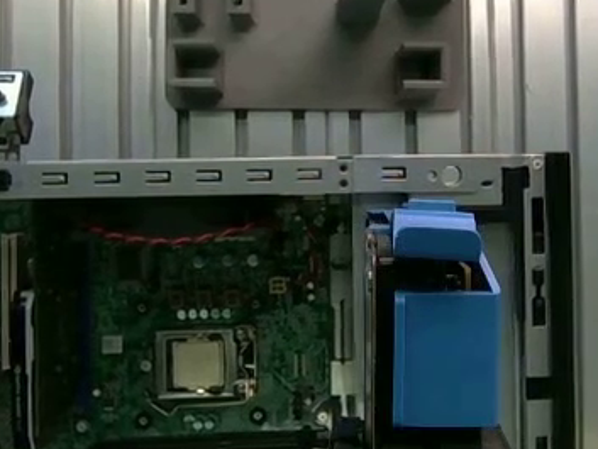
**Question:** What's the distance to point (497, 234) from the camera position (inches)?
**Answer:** 12.3 inches

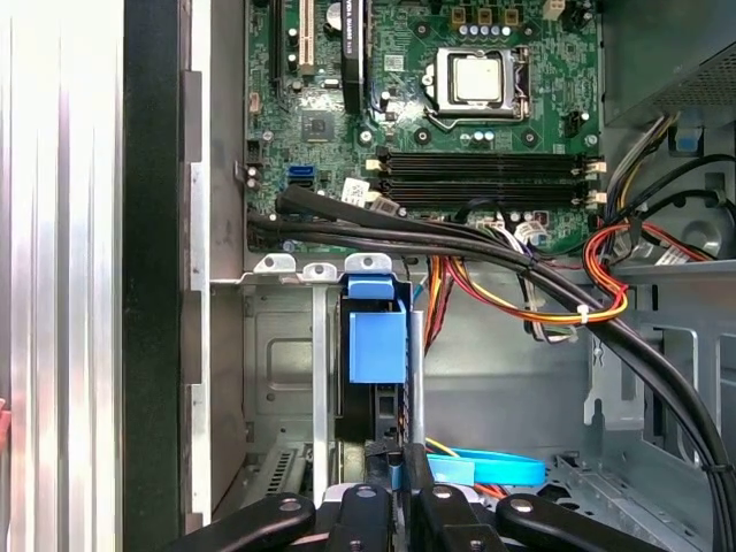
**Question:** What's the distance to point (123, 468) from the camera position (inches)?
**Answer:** 5.8 inches

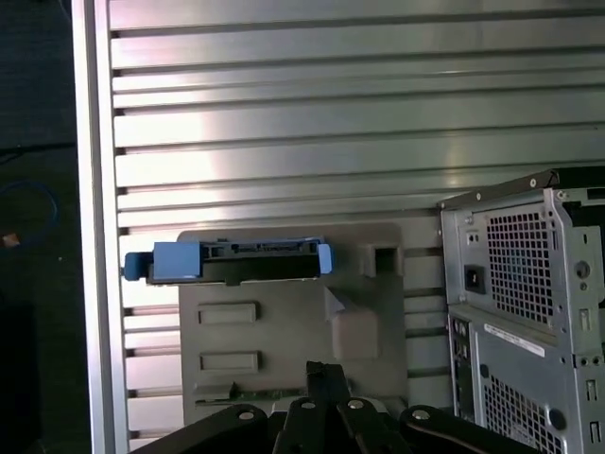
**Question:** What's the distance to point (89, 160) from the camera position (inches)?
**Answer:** 14.5 inches

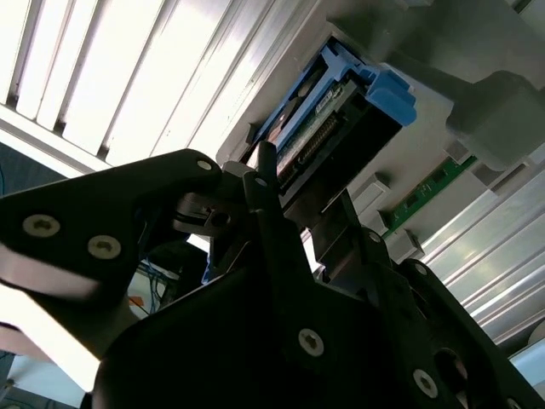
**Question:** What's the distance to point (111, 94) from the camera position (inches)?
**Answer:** 10.6 inches

